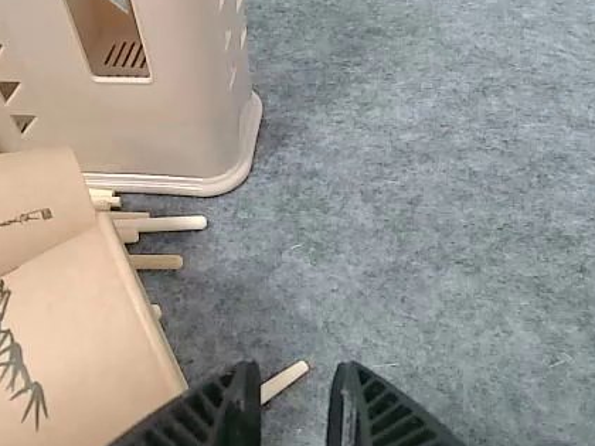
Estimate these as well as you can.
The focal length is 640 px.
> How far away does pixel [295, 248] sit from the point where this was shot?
25.0 centimetres
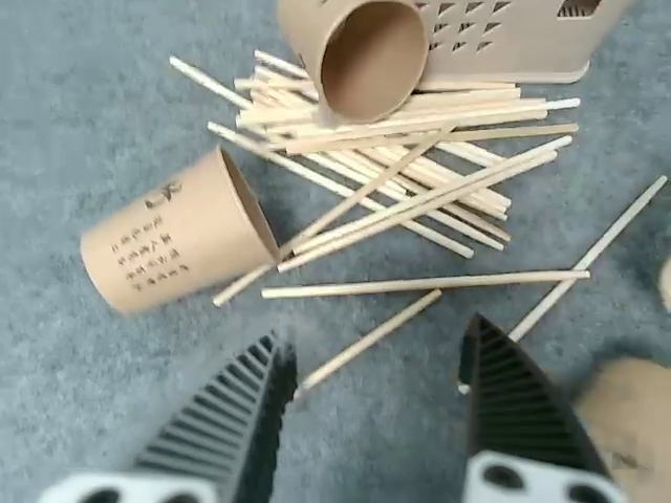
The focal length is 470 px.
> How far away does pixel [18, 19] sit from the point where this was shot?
36.9 centimetres
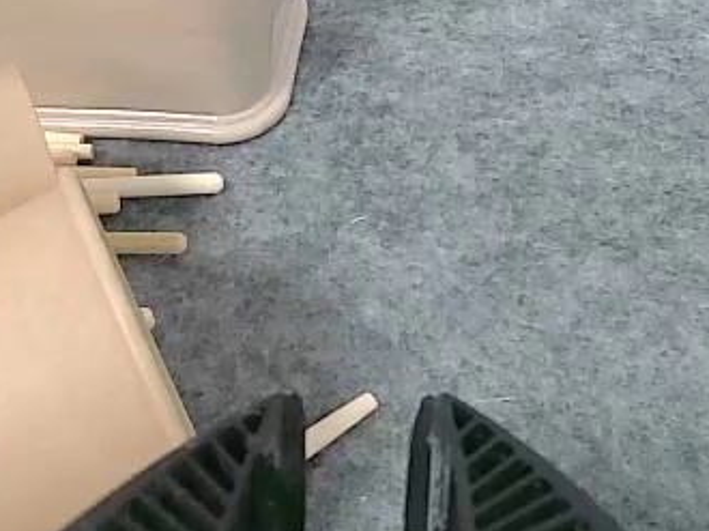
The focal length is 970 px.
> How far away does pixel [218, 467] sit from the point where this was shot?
11.7 centimetres
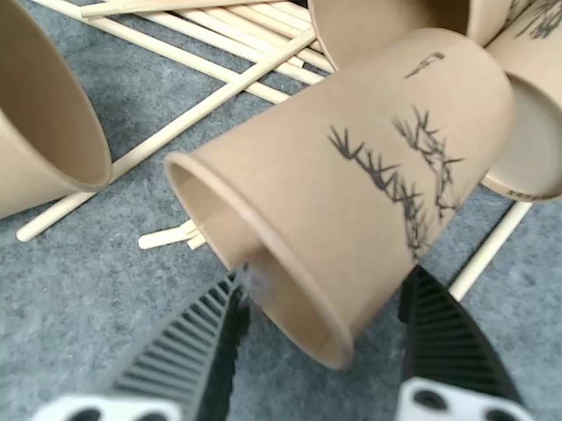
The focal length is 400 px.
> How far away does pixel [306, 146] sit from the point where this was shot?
8.5 centimetres
